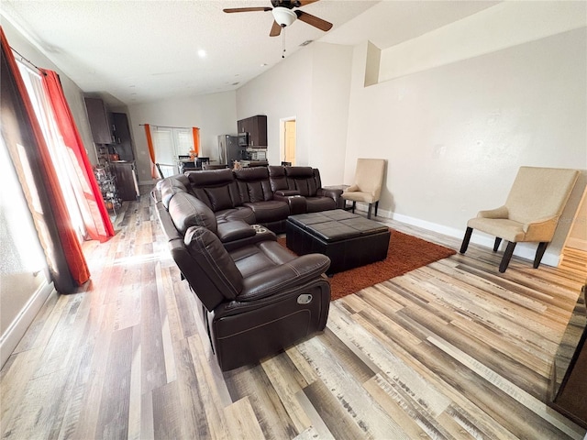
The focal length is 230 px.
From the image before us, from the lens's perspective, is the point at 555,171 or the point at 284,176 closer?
the point at 555,171

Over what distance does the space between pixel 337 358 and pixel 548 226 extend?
2.70m

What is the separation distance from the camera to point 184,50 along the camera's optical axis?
3.49m

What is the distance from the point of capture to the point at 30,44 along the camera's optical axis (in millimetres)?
2670

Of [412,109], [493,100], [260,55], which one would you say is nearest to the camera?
[493,100]

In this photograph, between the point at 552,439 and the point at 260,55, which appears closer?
the point at 552,439

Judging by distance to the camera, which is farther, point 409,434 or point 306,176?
point 306,176

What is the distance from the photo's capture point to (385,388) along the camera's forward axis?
126 centimetres

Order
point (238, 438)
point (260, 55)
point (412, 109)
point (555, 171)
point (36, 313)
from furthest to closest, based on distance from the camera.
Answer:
point (260, 55) → point (412, 109) → point (555, 171) → point (36, 313) → point (238, 438)

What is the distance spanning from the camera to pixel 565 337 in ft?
4.01

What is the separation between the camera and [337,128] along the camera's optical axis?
15.6 feet

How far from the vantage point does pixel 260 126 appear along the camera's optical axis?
6.27 metres

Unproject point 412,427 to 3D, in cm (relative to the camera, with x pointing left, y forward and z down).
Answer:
(-56, 108, 98)

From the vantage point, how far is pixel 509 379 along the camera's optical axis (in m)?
1.32

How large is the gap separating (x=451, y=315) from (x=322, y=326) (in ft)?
3.60

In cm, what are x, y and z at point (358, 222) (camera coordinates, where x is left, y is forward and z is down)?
(-75, 264, 3)

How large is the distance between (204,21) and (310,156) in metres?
2.70

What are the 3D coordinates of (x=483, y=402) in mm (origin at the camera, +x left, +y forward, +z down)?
(-992, 1194, 954)

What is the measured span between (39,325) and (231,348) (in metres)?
1.59

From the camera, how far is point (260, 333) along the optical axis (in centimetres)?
129

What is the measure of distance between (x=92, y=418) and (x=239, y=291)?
0.91 m

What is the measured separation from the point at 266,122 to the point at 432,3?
4.21m

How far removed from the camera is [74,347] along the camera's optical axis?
1.50 m
